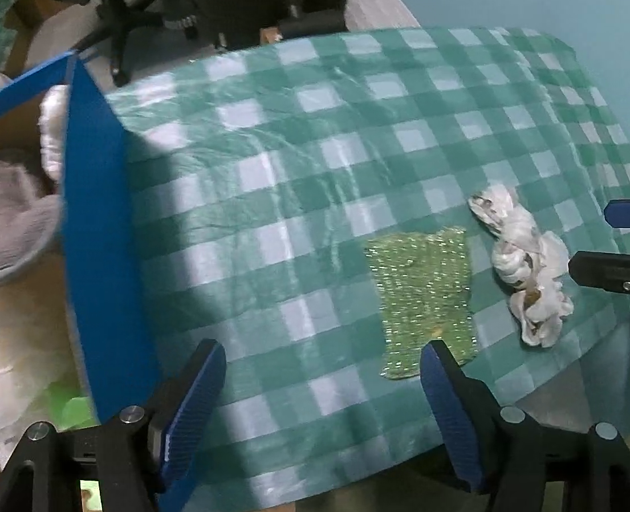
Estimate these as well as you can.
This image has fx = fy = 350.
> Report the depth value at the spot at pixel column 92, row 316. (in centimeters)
About 15.1 cm.
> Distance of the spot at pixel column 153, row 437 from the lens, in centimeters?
About 6.8 cm.
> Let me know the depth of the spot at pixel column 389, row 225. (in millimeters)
About 272 mm.
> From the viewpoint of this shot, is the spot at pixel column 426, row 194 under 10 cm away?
No.
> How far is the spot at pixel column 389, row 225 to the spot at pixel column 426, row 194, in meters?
About 0.046 m.
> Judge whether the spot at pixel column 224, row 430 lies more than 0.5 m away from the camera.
No.
